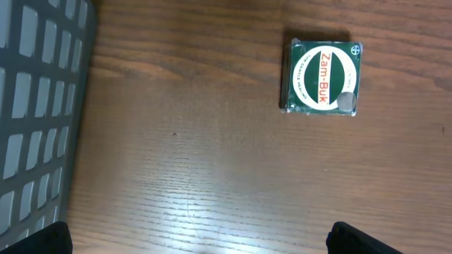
<question>Please tell me the depth of the small green tin as seen from the camera. (Unit: inches) No need to be exact.</question>
<answer>about 9 in</answer>
<question>2 in of clearance, enough for the small green tin?</question>
<answer>no</answer>
